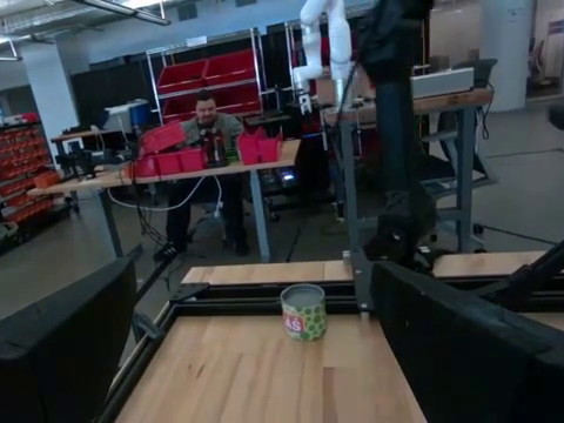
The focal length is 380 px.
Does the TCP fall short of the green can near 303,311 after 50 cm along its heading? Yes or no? no
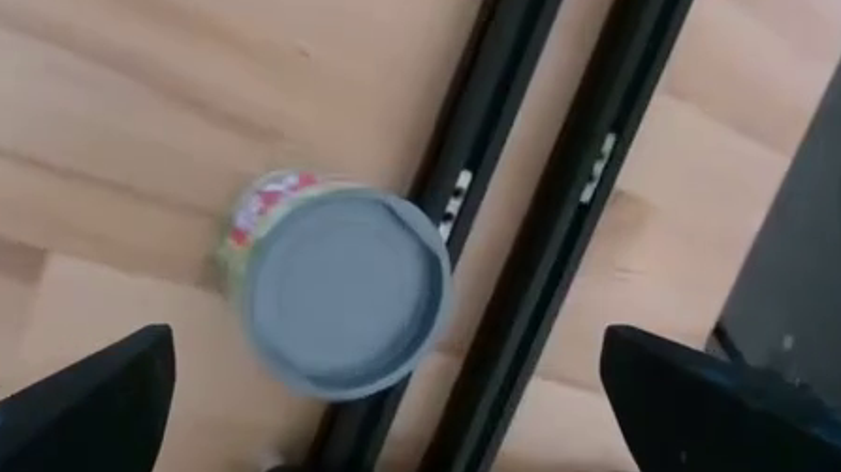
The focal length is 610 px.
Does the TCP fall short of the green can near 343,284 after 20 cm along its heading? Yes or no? no
